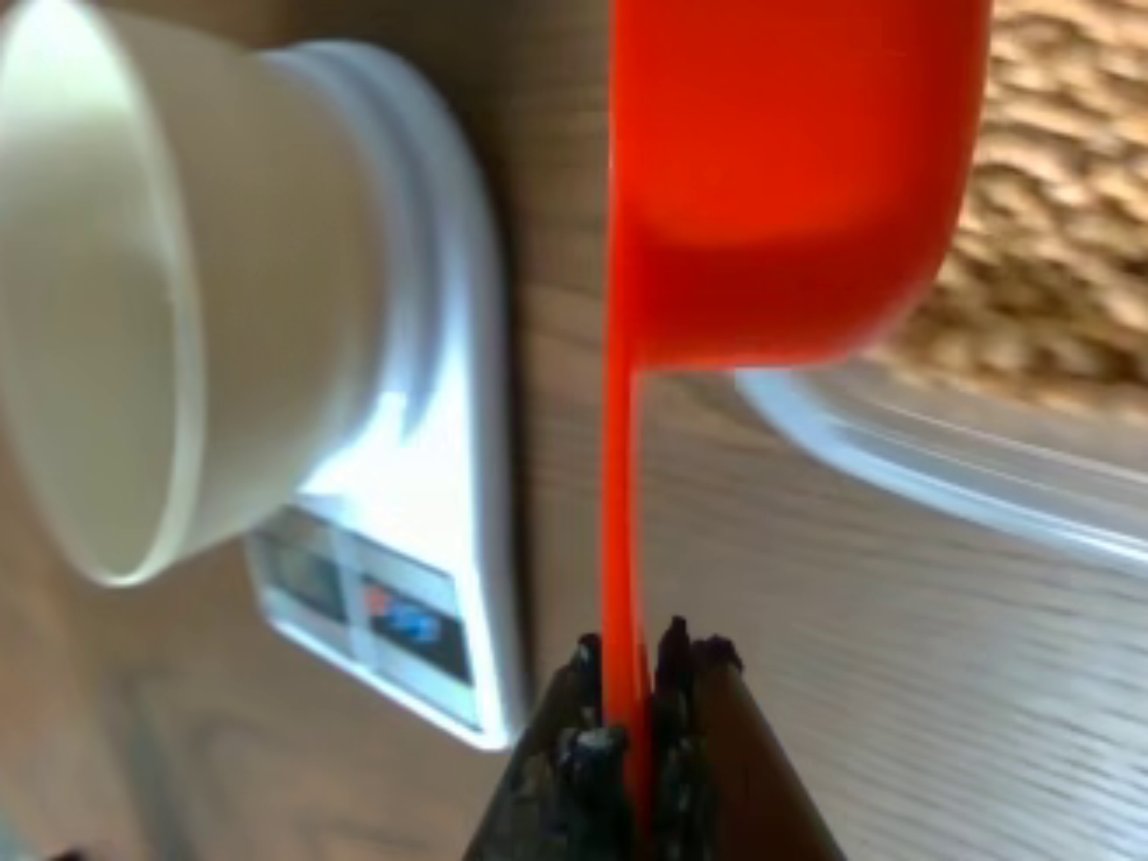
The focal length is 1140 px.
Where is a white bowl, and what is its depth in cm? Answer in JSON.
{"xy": [176, 211], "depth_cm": 26.2}
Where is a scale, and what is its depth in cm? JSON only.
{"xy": [386, 554], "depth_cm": 37.1}
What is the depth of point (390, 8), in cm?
36.5
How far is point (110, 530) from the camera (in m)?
0.353
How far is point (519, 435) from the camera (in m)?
0.345
